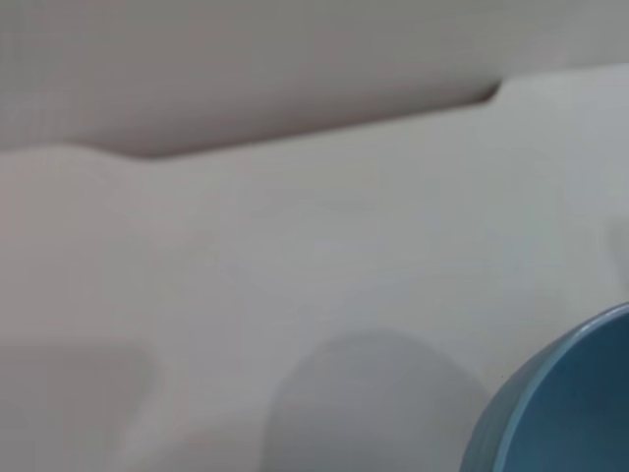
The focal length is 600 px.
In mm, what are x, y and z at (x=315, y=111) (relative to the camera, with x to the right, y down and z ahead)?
(6, -93, 439)

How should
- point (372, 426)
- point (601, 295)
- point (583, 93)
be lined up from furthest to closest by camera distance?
point (583, 93) → point (601, 295) → point (372, 426)

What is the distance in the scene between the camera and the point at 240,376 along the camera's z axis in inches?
11.17

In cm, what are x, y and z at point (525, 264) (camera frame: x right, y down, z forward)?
(14.2, 1.7, 39.4)

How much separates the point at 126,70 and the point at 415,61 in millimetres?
211

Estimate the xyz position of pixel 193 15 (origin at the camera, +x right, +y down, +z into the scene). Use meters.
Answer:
(-0.062, -0.121, 0.326)

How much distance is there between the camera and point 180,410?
266 millimetres

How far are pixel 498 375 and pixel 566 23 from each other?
306mm

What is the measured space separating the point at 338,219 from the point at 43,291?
0.167m

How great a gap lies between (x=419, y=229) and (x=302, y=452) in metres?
0.167

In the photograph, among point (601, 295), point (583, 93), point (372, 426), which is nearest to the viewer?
point (372, 426)

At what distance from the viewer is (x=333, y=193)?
0.376m

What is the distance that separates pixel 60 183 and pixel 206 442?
17.1 cm

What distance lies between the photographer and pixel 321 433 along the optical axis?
0.920 ft

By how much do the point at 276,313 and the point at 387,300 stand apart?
2.68 inches

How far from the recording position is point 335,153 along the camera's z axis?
40.1 cm

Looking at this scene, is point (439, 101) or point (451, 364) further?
point (439, 101)

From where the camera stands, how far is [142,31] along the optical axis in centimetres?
32.3

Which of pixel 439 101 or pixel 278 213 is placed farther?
pixel 439 101

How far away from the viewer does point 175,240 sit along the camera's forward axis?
0.320m

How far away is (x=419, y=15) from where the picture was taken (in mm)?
404

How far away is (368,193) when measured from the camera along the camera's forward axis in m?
0.387

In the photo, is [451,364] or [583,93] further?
[583,93]
